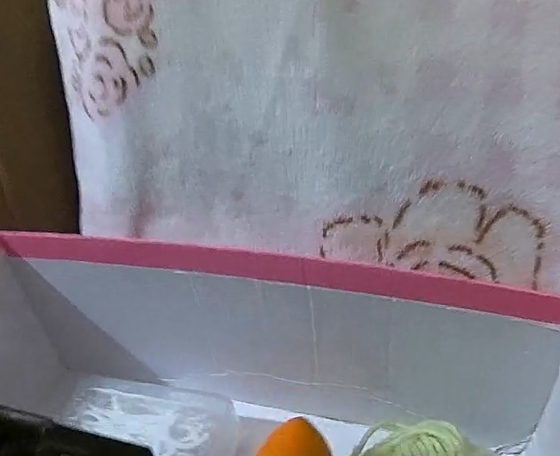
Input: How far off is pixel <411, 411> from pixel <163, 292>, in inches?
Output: about 5.2 inches
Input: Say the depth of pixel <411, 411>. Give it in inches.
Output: about 10.4 inches
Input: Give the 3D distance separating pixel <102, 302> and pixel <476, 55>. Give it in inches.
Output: about 8.3 inches
